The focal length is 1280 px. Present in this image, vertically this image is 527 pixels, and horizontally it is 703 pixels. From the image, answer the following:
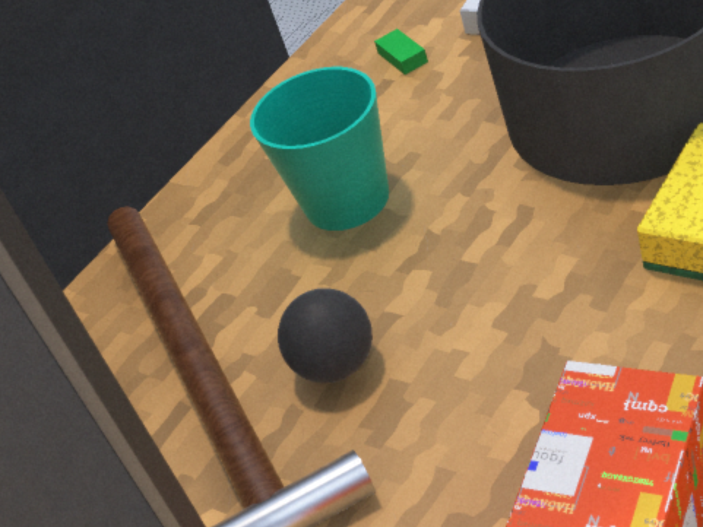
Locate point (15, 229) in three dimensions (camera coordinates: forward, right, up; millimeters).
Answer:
(331, -87, 9)

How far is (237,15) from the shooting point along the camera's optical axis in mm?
1338

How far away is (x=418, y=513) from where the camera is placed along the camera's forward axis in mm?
686

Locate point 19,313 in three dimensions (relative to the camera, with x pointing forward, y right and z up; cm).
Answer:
(35.2, -9.1, -1.4)

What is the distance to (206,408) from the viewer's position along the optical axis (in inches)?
29.68

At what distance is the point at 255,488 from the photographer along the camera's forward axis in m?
0.697

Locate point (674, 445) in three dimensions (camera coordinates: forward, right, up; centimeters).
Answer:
(58.4, 14.9, -8.4)

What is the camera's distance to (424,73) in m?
0.984

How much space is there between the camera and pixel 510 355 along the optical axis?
75.0cm

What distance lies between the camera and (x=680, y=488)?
22.77 inches

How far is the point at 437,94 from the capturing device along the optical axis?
959mm

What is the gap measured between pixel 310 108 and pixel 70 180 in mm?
399

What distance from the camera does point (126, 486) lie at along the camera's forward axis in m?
0.407
